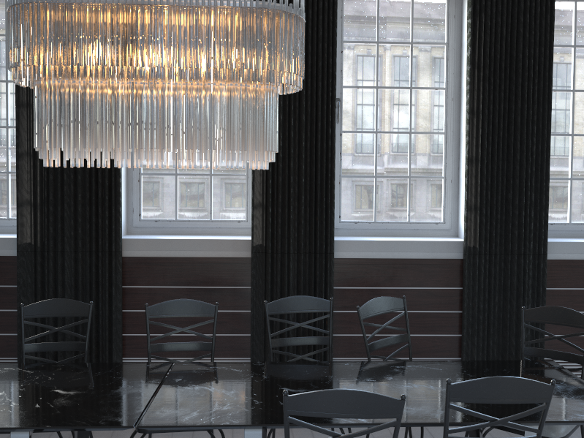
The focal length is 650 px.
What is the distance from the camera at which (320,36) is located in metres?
4.52

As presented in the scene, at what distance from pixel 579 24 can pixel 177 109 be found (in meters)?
3.55

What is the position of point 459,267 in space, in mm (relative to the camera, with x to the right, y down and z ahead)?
(1226, 359, 4700)

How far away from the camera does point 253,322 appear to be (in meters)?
4.66

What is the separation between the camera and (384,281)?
4.71 meters

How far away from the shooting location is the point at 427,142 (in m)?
5.01

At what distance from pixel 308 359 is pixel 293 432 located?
70 cm

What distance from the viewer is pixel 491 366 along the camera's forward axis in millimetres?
3283

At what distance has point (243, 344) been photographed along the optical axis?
4744 millimetres

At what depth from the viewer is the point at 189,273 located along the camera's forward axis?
4720 millimetres

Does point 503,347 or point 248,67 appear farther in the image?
point 503,347

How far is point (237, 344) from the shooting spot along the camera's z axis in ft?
15.6

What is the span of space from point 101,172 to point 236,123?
219 centimetres

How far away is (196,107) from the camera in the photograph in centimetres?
271

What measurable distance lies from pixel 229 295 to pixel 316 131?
1343 mm

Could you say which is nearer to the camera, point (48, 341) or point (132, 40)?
point (132, 40)

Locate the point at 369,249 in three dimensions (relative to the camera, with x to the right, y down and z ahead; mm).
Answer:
(564, 223, 4695)

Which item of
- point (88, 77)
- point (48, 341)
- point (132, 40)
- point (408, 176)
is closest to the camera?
point (132, 40)

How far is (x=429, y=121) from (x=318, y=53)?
1.07 meters

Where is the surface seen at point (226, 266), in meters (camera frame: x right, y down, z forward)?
(-0.47, 0.34, 4.71)

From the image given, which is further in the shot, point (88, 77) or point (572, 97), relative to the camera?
point (572, 97)

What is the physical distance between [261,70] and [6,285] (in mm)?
3001

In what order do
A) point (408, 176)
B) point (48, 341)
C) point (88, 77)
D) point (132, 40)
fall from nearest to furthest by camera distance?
point (132, 40) < point (88, 77) < point (48, 341) < point (408, 176)
